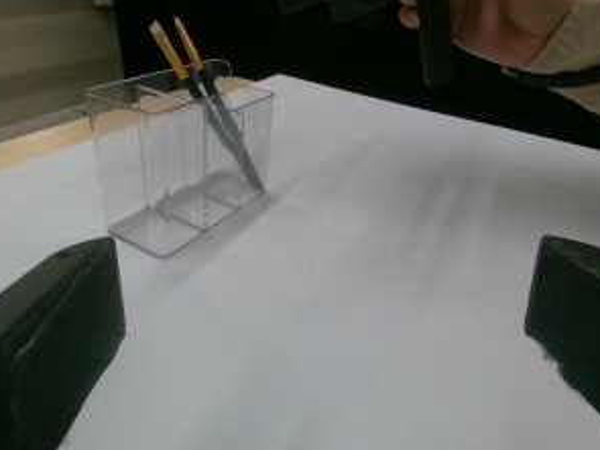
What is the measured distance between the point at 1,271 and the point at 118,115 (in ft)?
0.402

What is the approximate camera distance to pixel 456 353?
25.0 cm

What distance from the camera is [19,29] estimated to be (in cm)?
135.8

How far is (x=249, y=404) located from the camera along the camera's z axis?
0.207 m

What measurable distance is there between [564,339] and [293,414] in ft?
0.499

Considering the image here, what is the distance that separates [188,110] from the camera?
25.6cm

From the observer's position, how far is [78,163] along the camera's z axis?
0.382 meters

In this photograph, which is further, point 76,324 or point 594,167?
point 594,167

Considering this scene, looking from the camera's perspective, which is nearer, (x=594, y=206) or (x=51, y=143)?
(x=594, y=206)

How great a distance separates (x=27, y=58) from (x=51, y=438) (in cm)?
170.7

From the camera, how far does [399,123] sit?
0.567 meters

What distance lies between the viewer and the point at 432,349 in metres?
0.250

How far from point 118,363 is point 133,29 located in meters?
1.285

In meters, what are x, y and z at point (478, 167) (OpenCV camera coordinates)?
(0.187, -0.060, 0.471)

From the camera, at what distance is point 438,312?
0.277 metres

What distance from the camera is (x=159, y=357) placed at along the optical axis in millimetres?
223

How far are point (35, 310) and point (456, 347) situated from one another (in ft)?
0.780

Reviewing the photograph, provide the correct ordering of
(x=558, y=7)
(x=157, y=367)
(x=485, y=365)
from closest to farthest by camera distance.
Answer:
(x=157, y=367) < (x=485, y=365) < (x=558, y=7)

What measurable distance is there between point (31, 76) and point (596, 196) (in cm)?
163.4

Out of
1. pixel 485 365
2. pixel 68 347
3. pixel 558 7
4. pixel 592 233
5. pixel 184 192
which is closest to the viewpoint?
pixel 68 347

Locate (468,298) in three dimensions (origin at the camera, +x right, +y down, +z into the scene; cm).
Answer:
(10.9, 4.8, 29.2)

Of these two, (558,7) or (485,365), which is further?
(558,7)

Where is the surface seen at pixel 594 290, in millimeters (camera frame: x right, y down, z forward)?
(47, 10, 72)
